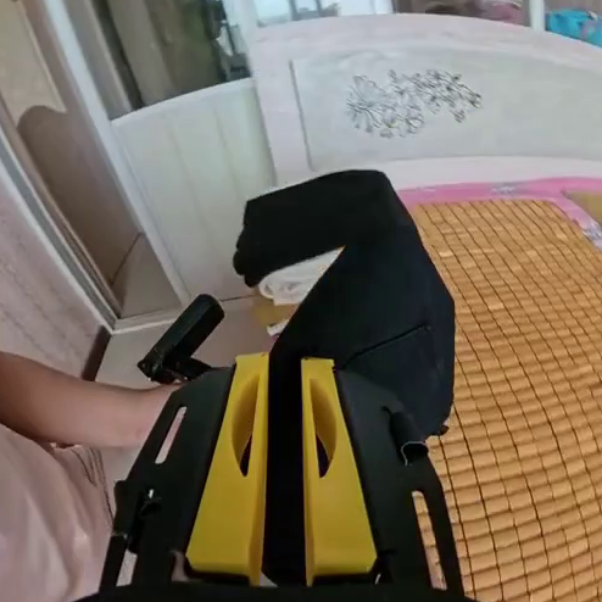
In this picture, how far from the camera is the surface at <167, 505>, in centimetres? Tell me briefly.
The depth at the surface at <167, 505> is 6.1 cm.
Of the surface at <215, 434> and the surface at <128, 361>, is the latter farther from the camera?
Yes
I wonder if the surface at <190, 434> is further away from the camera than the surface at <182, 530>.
Yes
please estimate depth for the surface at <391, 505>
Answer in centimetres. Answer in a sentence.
The camera is separated from the surface at <391, 505> by 6.3 cm.
